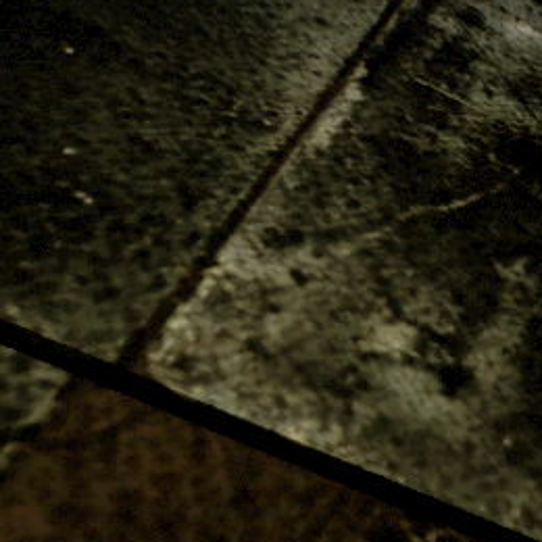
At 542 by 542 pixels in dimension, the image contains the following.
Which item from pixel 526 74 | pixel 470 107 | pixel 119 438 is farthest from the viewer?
pixel 526 74

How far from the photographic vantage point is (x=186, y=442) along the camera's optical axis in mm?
1952

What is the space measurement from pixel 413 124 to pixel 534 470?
190cm

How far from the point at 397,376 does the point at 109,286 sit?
0.97m

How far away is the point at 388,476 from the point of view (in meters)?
1.95

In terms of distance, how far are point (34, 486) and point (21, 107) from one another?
5.17 ft

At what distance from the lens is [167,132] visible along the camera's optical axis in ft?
9.62

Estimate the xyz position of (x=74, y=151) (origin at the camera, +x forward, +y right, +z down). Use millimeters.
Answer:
(2749, -676, -404)

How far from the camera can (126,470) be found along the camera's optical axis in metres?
1.87

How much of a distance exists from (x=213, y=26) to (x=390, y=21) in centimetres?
108

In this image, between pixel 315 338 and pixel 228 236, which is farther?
pixel 228 236

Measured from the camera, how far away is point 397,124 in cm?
333

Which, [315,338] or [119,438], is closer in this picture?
[119,438]

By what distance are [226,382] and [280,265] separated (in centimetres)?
57

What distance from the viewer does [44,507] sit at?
1.77 meters

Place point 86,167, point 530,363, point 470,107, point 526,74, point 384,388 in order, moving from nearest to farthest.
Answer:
point 384,388 → point 530,363 → point 86,167 → point 470,107 → point 526,74

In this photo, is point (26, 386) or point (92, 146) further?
point (92, 146)

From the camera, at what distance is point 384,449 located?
2.02 metres

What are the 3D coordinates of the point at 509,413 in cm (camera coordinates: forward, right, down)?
(219, 83, 49)

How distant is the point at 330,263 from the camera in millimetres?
2570

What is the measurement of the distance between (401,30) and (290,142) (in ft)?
4.61

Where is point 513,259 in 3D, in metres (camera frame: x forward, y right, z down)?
(2.79, 1.05, -0.06)

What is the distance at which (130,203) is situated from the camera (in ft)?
8.56
